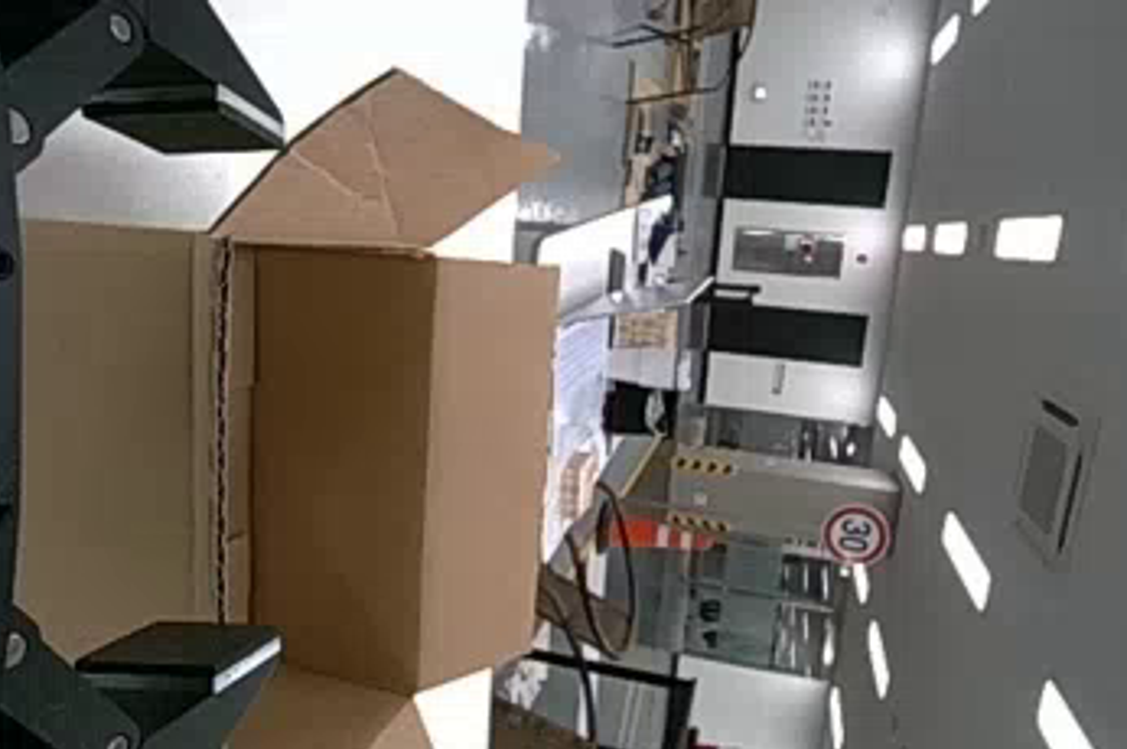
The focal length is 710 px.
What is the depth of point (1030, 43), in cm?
546.9
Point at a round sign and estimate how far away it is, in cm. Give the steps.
Pixel: (855, 529)
Edges: (822, 535), (890, 535)
Span in the image = 890 - 822 = 68 px
Real span ≈ 46.7 cm
Depth = focal length · real span / span in the image = 710 · 46.7 / 68 = 487.6 cm
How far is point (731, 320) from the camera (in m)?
11.012
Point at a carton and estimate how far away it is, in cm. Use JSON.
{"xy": [288, 369], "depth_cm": 35.3}
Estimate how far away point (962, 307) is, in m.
6.497
